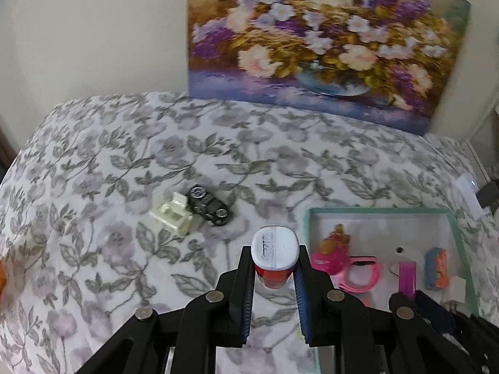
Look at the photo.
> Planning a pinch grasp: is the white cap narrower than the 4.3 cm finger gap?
Yes.
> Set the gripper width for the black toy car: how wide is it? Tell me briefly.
3.4 cm wide.
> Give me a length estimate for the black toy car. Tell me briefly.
It's about 7.0 cm long.
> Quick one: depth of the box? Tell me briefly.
It's roughly 31.7 cm from the lens.
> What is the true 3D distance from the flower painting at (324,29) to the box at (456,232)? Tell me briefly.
45.6 cm or so.
